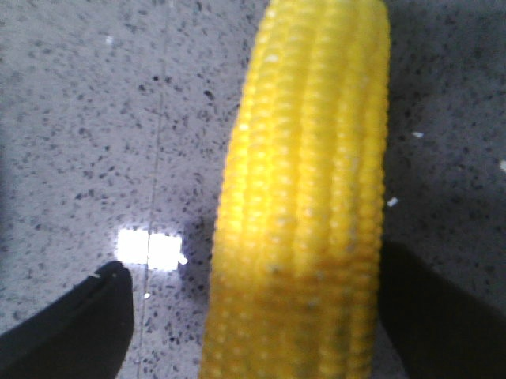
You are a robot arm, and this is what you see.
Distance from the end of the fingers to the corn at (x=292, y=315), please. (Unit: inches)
0.9 inches.
